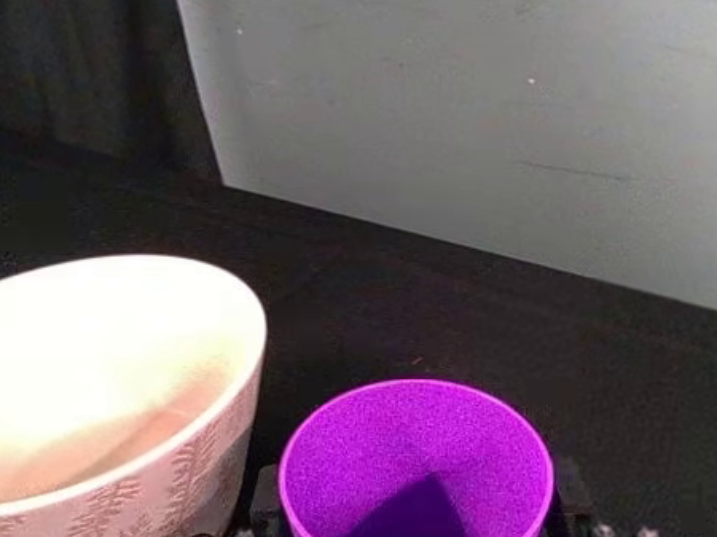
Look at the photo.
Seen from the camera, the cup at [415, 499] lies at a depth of 16.5 cm.
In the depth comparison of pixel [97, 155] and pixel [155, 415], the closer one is pixel [155, 415].
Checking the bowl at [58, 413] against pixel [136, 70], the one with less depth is the bowl at [58, 413].
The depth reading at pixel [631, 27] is 57.2 cm.
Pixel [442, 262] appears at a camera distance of 40.0 cm.
